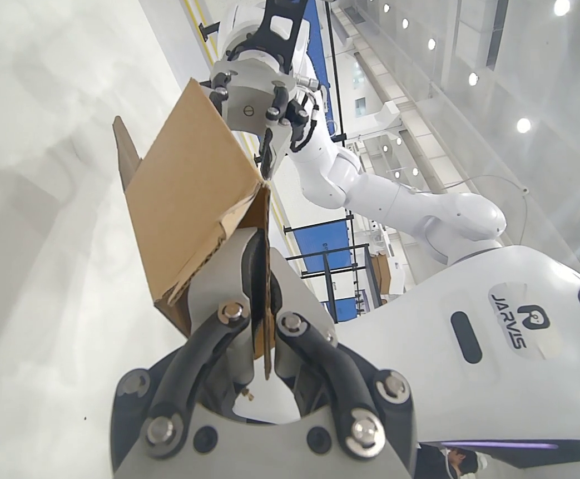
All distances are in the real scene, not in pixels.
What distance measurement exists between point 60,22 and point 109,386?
0.40 metres

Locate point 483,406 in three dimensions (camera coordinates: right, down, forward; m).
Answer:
(0.237, 0.203, 0.319)

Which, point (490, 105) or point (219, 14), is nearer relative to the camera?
point (219, 14)

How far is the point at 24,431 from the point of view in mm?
160

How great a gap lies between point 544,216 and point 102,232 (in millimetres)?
5072

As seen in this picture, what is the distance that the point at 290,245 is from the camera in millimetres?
4259

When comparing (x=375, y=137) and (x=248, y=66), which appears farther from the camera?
(x=375, y=137)

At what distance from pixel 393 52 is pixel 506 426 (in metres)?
7.27

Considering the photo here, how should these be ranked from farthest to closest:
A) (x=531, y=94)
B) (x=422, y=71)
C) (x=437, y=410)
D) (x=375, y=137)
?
1. (x=375, y=137)
2. (x=422, y=71)
3. (x=531, y=94)
4. (x=437, y=410)

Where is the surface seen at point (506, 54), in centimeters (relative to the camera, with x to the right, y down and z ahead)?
(295.8, -252.8, 369.8)

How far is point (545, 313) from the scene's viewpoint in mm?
327

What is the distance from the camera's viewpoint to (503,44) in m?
3.70

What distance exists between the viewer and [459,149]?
16.392ft

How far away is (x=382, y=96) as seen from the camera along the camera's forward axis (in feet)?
19.73

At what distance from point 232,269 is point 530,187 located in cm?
512.2

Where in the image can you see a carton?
(187, 198)

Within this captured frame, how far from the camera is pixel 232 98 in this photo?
210 mm

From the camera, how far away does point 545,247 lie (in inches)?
149.51
